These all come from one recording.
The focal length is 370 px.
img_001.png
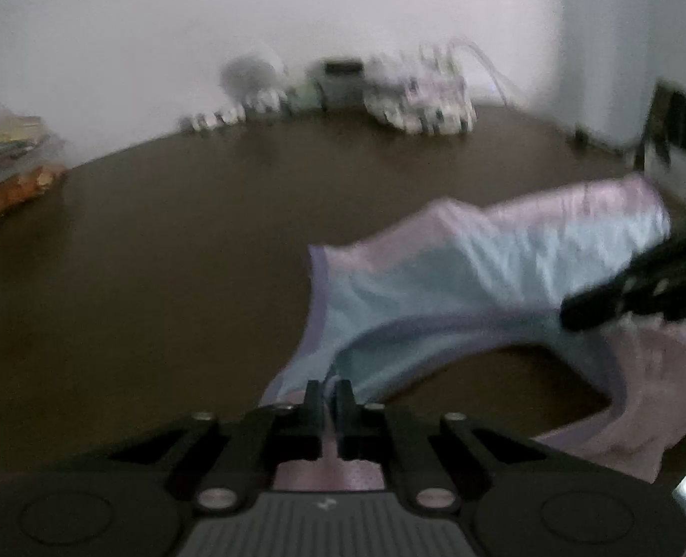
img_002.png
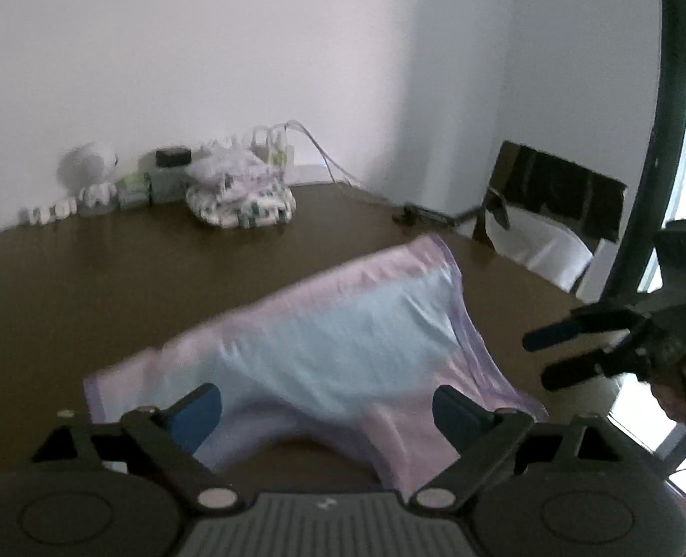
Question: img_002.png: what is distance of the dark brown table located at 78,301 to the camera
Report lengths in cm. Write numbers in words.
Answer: thirty-four centimetres

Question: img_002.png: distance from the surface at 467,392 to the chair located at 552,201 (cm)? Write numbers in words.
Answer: seventy-eight centimetres

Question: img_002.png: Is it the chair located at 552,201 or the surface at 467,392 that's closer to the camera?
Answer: the surface at 467,392

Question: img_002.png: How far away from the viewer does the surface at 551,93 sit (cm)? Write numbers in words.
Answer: one hundred two centimetres

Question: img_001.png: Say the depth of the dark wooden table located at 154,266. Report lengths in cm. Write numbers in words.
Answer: thirty centimetres

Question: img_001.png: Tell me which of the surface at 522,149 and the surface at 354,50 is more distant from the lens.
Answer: the surface at 354,50

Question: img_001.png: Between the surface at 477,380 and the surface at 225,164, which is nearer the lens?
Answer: the surface at 477,380

